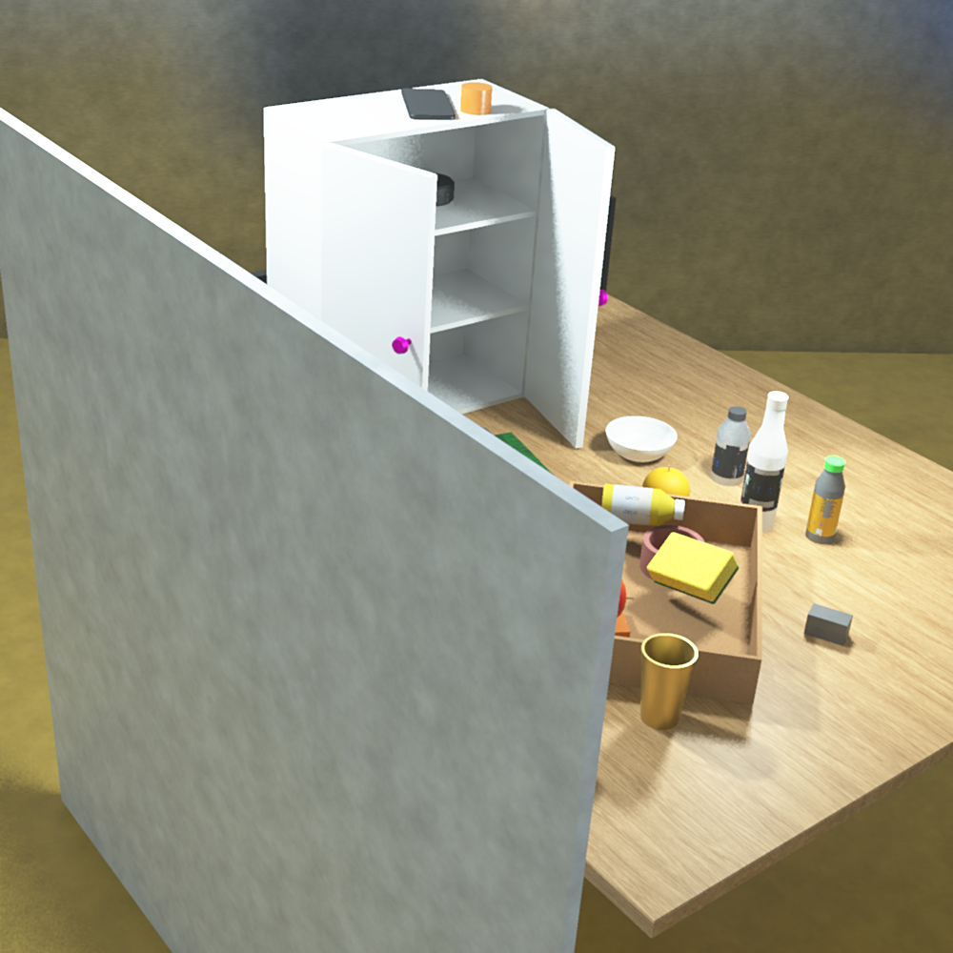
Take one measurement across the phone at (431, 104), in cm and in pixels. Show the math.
Actual size ≈ 7.5 cm
Edges: (404, 104), (450, 104)
Apparent size = 450 − 404 = 46 px
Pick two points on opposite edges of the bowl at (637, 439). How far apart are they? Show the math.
Actual size ≈ 11.7 cm
Edges: (608, 439), (676, 439)
Apparent size = 676 − 608 = 68 px
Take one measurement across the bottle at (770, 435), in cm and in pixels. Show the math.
Actual size ≈ 18.9 cm
Edges: (758, 505), (779, 392)
Apparent size = √((779 − 758)² + (505 − 392)²) = 115 px
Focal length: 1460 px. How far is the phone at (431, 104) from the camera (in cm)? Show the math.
Distance = focal length × actual size / apparent size = 1460 × 7.5 / 46 = 238.0 cm
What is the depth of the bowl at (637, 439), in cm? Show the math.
Distance = focal length × actual size / apparent size = 1460 × 11.7 / 68 = 251.2 cm
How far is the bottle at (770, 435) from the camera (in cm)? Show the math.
Distance = focal length × actual size / apparent size = 1460 × 18.9 / 115 = 239.9 cm
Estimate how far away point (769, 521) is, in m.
2.33
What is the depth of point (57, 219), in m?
2.06
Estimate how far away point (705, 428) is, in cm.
264.2
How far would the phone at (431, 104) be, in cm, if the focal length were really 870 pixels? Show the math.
Distance = focal length × actual size / apparent size = 870 × 7.5 / 46 = 141.8 cm
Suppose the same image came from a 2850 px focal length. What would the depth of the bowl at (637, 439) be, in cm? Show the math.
Distance = focal length × actual size / apparent size = 2850 × 11.7 / 68 = 490.4 cm
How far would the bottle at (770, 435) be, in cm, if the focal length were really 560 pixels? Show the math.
Distance = focal length × actual size / apparent size = 560 × 18.9 / 115 = 92.0 cm
